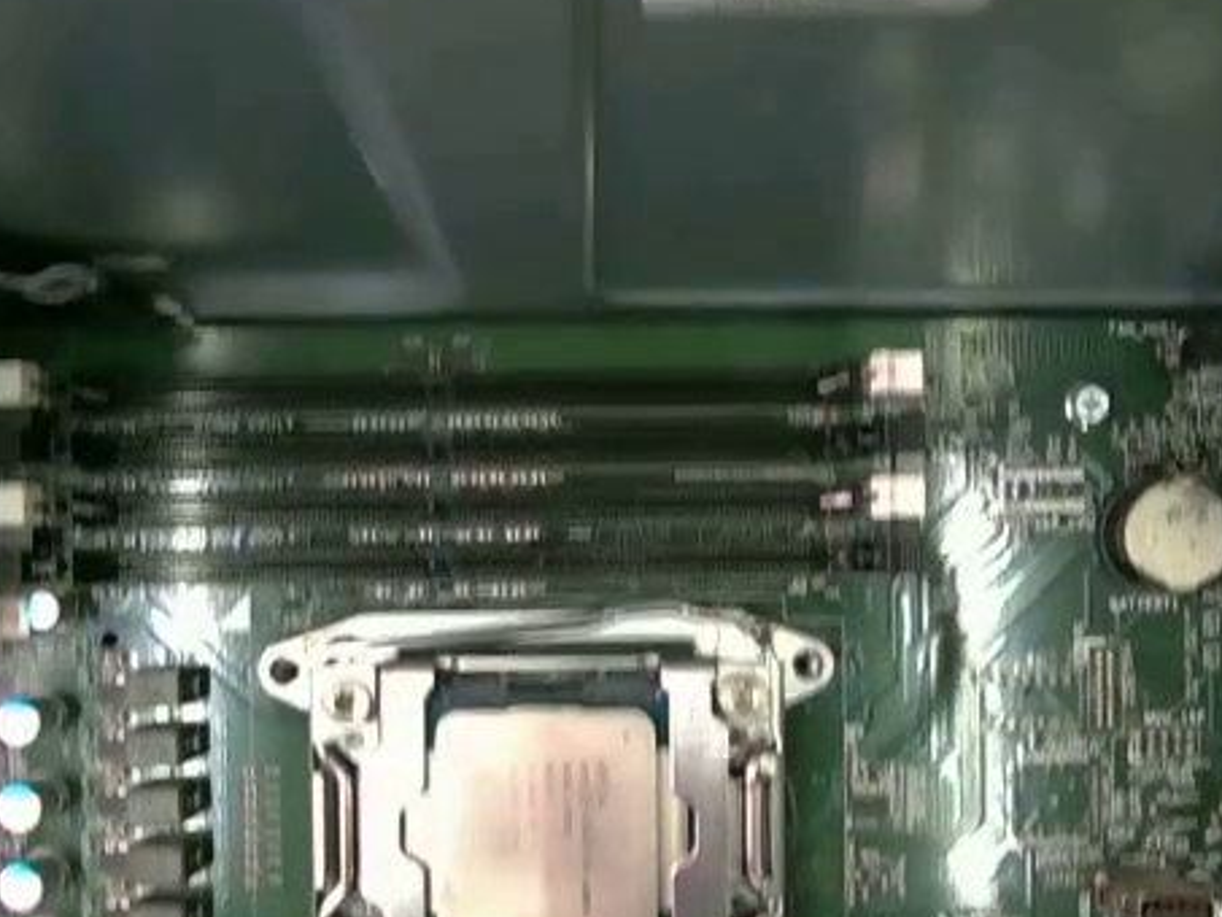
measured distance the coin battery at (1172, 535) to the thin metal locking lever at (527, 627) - 11.6 cm
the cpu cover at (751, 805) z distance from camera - 18.8 cm
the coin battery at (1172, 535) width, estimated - 2.2 cm
